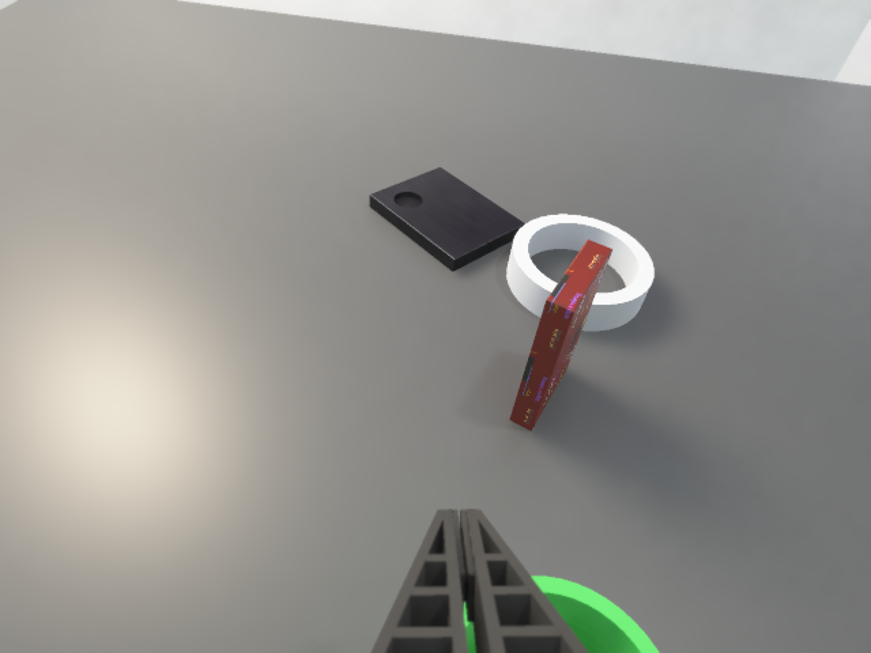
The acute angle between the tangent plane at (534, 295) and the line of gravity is 0°.
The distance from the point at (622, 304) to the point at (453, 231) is 13.1 cm.
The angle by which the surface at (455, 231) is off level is 0°.
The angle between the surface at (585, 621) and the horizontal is 88°.
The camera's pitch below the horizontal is 45°.
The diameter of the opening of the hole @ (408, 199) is 2.2 cm.
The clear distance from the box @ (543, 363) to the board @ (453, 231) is 9.6 cm.
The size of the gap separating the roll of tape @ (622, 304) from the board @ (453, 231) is 1.1 cm.
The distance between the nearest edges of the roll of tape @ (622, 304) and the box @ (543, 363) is 3.3 cm.
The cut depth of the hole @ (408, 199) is 0.5 cm.
